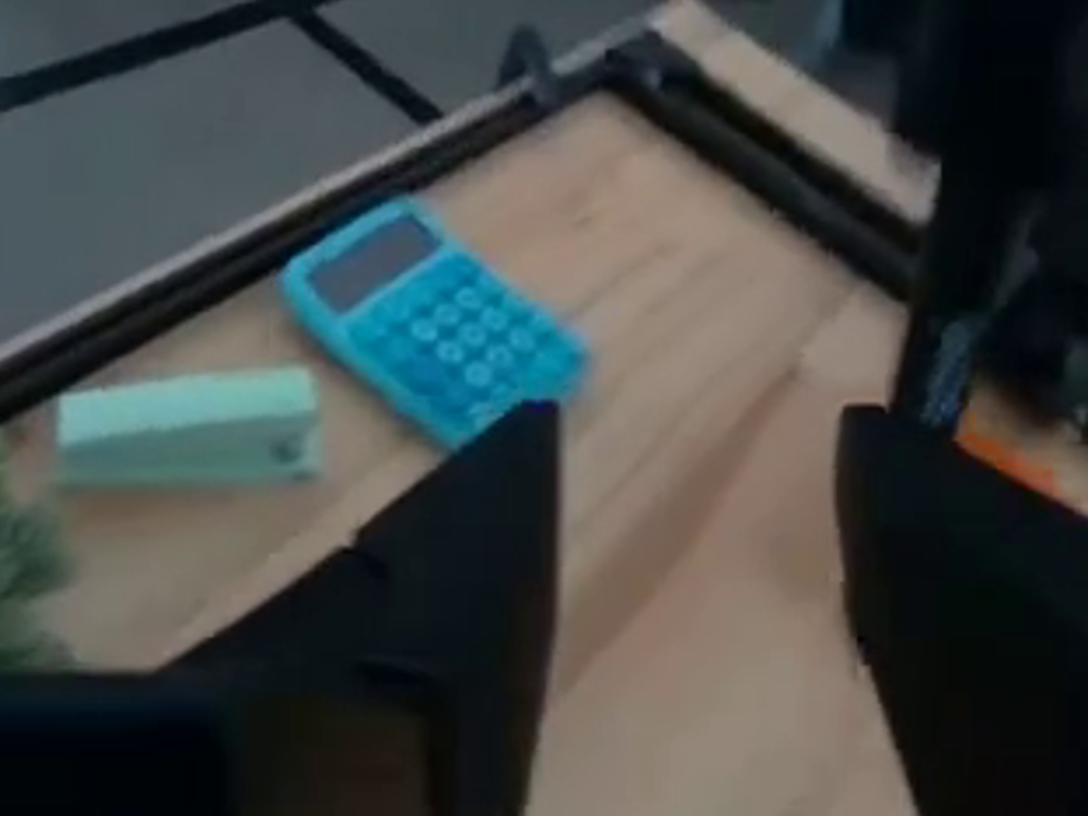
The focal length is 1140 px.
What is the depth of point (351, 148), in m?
2.035
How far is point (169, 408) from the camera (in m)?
0.510
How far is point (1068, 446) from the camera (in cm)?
76.6
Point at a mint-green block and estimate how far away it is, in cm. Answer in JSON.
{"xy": [187, 432], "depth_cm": 51.1}
